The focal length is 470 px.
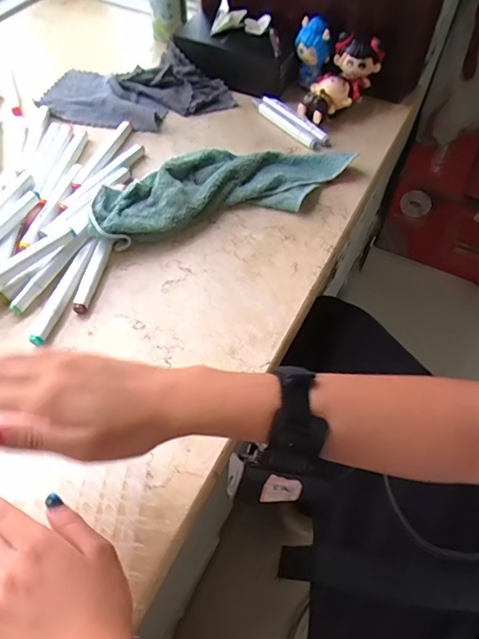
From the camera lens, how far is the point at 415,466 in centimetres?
32.7

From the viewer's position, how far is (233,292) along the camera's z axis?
1.705 feet

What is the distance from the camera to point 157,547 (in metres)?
0.370

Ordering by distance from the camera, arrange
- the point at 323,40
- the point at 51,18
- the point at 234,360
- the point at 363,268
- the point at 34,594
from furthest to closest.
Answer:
the point at 363,268, the point at 51,18, the point at 323,40, the point at 234,360, the point at 34,594

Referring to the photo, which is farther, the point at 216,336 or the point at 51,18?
the point at 51,18

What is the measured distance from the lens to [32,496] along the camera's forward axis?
38.0 centimetres

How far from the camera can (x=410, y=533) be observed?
1.381ft

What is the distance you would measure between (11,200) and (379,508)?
53.4 cm

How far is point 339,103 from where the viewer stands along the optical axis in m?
0.685

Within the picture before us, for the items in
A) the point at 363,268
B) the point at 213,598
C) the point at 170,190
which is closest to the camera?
the point at 170,190

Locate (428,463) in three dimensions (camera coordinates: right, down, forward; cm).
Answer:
(13.2, 10.1, 32.6)

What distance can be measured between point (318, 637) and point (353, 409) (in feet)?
0.785

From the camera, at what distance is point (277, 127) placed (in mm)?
705

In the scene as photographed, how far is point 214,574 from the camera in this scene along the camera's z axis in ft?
2.563

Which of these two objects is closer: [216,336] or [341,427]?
[341,427]

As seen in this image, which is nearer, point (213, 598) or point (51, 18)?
point (213, 598)

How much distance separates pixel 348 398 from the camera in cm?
31.5

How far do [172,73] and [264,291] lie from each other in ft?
1.340

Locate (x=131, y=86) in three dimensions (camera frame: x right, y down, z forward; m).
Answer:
(-0.169, -0.365, 0.732)

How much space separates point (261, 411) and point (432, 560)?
23.0 centimetres

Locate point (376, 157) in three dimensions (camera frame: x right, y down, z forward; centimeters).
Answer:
(19.9, -23.4, 67.6)

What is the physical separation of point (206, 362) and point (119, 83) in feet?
1.676

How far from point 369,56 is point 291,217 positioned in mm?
296
